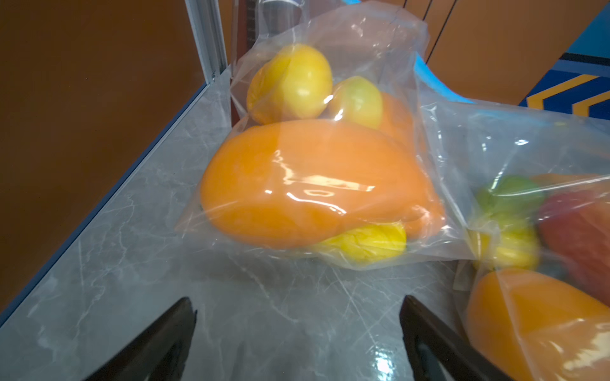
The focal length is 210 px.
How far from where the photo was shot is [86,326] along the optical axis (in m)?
0.154

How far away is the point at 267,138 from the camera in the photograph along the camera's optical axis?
12.0cm

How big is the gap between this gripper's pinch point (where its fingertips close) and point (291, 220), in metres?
0.039

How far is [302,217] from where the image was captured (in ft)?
0.371

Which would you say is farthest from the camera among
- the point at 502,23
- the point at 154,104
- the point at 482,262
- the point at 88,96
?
the point at 502,23

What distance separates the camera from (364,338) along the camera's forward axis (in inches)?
6.26

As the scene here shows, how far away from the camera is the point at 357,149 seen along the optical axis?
0.125 meters

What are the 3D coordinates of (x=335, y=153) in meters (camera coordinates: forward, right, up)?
(0.122, 0.021, 0.018)

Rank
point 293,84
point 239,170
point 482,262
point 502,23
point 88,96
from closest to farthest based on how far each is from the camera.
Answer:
point 239,170
point 293,84
point 482,262
point 88,96
point 502,23

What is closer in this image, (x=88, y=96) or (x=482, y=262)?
(x=482, y=262)

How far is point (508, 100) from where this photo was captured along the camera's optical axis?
42.2cm

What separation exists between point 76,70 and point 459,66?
0.563 m

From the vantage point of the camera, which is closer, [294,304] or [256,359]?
[256,359]

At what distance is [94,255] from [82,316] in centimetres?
4.7

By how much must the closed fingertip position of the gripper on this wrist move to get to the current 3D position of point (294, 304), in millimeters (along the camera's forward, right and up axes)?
(75, -3, -37)

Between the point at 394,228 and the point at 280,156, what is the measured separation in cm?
10.4

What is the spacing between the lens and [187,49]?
0.369 metres

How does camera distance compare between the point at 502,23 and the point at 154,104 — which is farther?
the point at 502,23

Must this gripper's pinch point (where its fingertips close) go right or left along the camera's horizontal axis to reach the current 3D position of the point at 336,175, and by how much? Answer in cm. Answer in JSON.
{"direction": "right", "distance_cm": 2.1}

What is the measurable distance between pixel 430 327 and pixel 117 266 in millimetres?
226

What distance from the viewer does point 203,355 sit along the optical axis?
14.8 centimetres

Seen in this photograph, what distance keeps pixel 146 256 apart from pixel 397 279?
0.222m

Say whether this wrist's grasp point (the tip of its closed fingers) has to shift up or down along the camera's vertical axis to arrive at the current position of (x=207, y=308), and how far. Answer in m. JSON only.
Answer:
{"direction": "down", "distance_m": 0.037}

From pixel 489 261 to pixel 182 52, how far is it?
1.556 ft

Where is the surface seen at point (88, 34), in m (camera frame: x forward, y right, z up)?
(0.223, -0.220, 0.150)

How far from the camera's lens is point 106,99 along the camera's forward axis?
0.251m

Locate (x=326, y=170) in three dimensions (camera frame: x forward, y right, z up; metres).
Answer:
(0.117, 0.015, 0.009)
